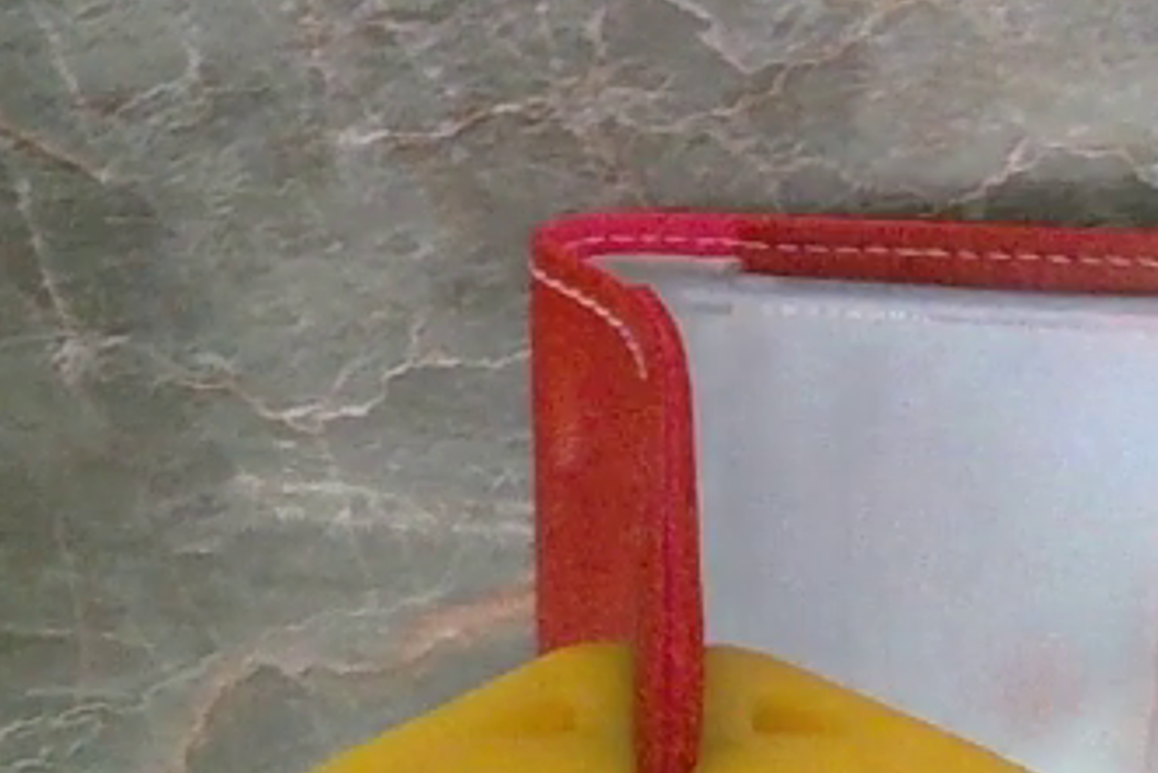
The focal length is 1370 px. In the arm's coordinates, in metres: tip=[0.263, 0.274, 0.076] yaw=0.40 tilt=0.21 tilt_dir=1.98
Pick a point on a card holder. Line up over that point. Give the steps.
Card holder: pixel (942, 459)
Where the gripper would land: (679, 425)
Offset right in the picture: about 0.028 m
Offset up in the picture: about -0.004 m
Picture right, in the arm's axes = (cos(yaw), sin(yaw)) = (cos(0.40), sin(0.40)) = (0.921, 0.389)
Picture up, in the arm's axes = (-sin(yaw), cos(yaw)) = (-0.389, 0.921)
Move = offset right * picture right + offset up * picture up = 0.028 * (0.921, 0.389) + (-0.004) * (-0.389, 0.921) = (0.027, 0.007) m
Goal = tip + move = (0.263, 0.274) + (0.027, 0.007) = (0.290, 0.281) m
Length of the move = sqrt(0.027^2 + 0.007^2) = 0.028 m
Lined up before moving (within 0.02 m)? 0.028 >= 0.02, so no
